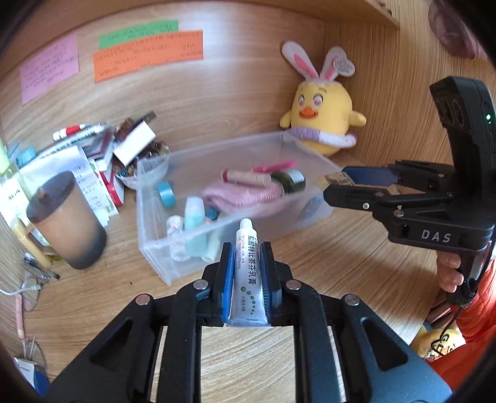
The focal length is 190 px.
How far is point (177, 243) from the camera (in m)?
0.153
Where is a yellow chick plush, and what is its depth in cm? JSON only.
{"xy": [322, 118], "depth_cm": 33.3}
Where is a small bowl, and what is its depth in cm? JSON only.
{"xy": [149, 173], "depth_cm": 26.1}
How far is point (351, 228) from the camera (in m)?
0.254
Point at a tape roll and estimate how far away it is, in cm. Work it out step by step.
Position in the image: (166, 193)
Edges: (161, 182), (172, 208)
Size in the image = √((172 − 161)² + (208 − 182)²) = 28 px
True size ≈ 4.1 cm
Distance = focal length × true size ÷ size in the image = 190 × 4.1 ÷ 28 = 27.8 cm
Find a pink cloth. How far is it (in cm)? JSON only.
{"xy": [241, 193], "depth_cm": 20.3}
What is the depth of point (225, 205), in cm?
21.0
